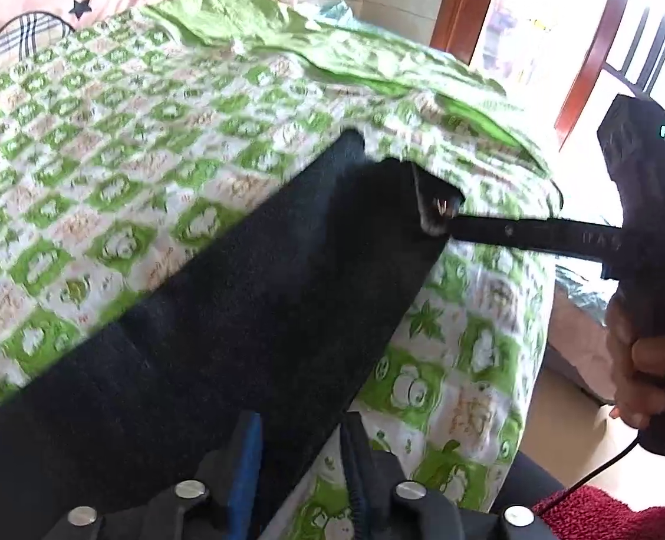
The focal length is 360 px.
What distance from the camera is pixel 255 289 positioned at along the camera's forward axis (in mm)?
187

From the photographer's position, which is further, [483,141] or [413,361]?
[483,141]

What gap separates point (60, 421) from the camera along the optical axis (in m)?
0.120

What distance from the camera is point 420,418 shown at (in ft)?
0.565

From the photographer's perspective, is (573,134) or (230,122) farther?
(573,134)

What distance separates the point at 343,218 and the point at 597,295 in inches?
42.31

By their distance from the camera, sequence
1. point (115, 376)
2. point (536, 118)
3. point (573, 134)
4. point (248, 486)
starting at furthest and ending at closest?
point (573, 134) > point (536, 118) > point (115, 376) > point (248, 486)

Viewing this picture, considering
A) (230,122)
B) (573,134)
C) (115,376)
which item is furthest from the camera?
(573,134)

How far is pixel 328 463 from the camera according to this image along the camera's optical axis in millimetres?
148

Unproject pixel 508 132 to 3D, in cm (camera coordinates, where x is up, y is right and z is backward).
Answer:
(17.6, 21.6, -38.8)

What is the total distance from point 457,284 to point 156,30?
57.2cm

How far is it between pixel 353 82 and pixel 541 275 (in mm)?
333

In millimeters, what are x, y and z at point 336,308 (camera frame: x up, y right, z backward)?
(-21, 2, -192)

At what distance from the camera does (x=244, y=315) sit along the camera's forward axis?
0.177 metres

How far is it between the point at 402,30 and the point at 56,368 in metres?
2.008

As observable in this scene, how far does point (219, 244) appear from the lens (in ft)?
0.647

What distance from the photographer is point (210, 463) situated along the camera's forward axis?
7.6 centimetres

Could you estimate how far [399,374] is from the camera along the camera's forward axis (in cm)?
18.3

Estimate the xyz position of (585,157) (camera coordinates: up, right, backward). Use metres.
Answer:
(0.706, 1.450, -1.654)

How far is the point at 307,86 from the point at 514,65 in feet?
7.404

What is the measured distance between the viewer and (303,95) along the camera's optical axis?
1.247ft

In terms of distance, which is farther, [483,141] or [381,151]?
[483,141]

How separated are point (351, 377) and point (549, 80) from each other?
2.445 m
